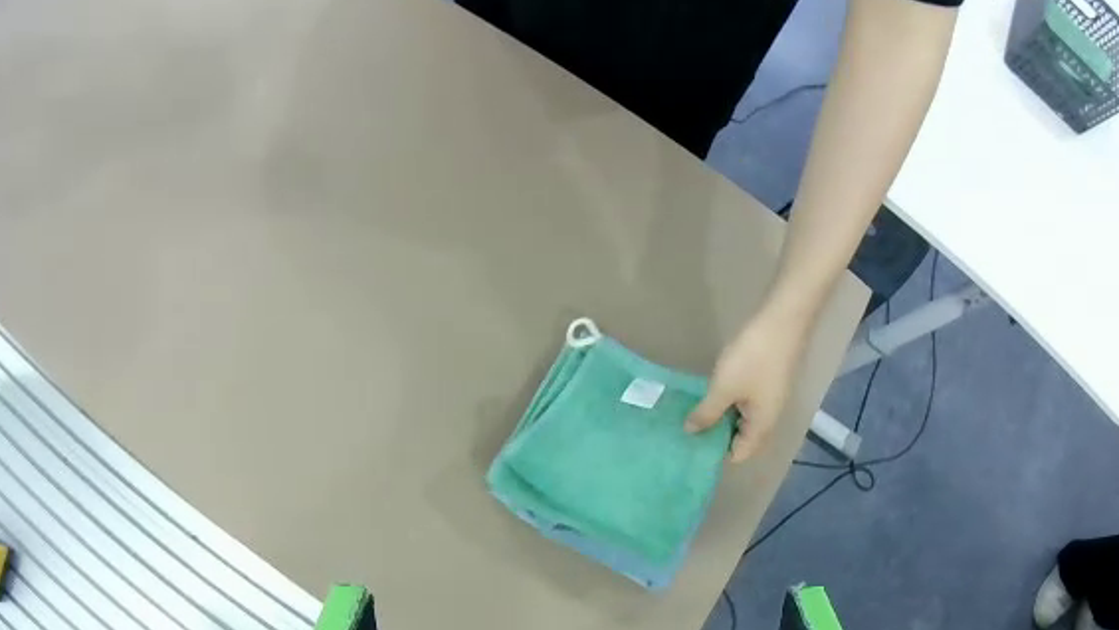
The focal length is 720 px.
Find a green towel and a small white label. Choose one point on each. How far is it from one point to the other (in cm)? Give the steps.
Green towel: pixel (601, 468), depth: about 60.1 cm
Small white label: pixel (644, 391), depth: about 63.0 cm
Difference across the image: about 7.6 cm
Depth difference = 63.0 - 60.1 = 2.9 cm
Total distance = sqrt(difference across the image^2 + depth difference^2) = sqrt(7.6^2 + 2.9^2) = 8.1 cm
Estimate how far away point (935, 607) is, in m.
1.68
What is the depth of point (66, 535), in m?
0.65
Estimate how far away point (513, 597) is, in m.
0.62
